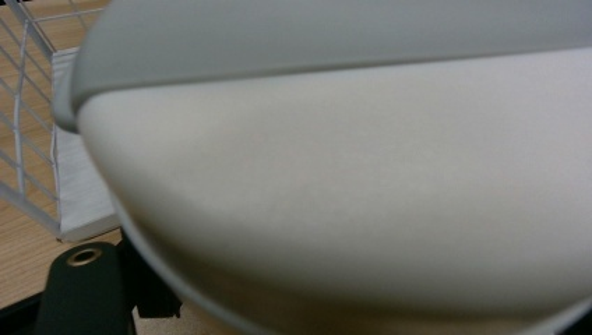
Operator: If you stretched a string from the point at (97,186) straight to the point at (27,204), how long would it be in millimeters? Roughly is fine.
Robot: 31 mm
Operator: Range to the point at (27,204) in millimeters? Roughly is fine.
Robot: 115 mm
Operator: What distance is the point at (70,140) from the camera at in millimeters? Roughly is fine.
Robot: 163 mm
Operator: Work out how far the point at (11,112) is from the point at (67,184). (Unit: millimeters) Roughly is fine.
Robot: 97 mm
